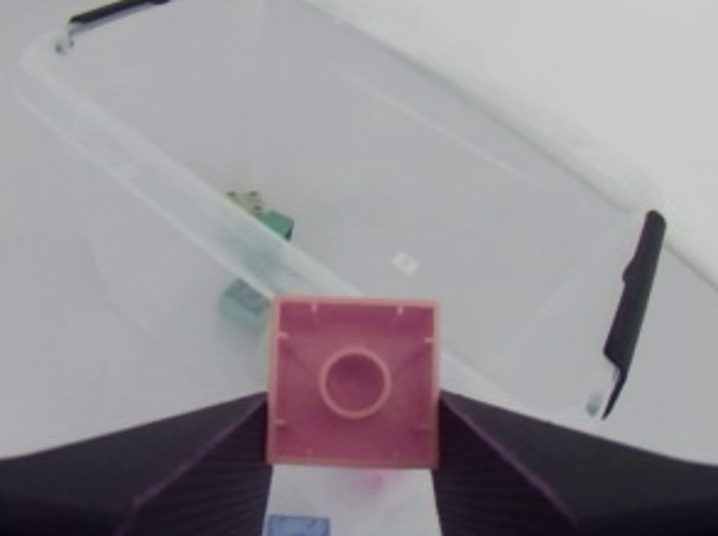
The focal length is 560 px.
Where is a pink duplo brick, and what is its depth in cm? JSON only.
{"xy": [351, 368], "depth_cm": 10.1}
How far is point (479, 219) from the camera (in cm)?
32.7
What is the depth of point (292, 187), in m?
0.396
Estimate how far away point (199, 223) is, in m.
0.179
